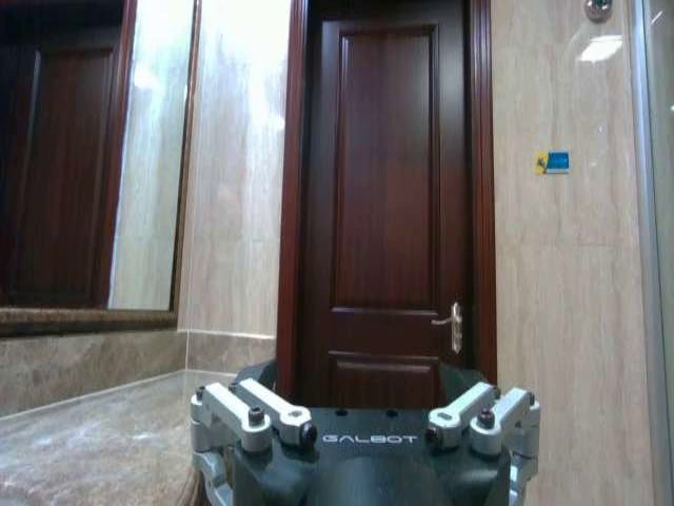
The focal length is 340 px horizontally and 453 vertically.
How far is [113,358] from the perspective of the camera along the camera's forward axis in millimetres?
946

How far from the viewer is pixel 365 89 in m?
1.48

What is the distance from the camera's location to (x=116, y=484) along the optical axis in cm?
50.2

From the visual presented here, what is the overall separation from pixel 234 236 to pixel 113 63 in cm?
100.6

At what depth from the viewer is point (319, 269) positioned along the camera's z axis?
140.3cm

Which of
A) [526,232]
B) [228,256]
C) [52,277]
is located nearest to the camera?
[526,232]

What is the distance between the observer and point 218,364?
1300 millimetres

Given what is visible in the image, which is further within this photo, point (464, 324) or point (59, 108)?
point (59, 108)

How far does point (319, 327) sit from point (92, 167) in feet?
4.09

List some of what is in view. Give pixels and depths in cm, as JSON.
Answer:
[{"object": "door", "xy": [383, 201], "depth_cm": 141.4}]

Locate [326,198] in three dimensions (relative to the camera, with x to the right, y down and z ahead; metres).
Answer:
(-0.065, -0.181, 1.437)

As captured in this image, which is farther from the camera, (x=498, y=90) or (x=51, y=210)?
(x=51, y=210)

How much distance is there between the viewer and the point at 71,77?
1691mm

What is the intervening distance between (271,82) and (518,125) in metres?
1.00

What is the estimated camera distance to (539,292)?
1.22 meters

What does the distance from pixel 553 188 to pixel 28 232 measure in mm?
2292

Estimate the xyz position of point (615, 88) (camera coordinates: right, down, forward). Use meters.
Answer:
(1.022, -0.472, 1.273)

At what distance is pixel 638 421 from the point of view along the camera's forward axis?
1.14m
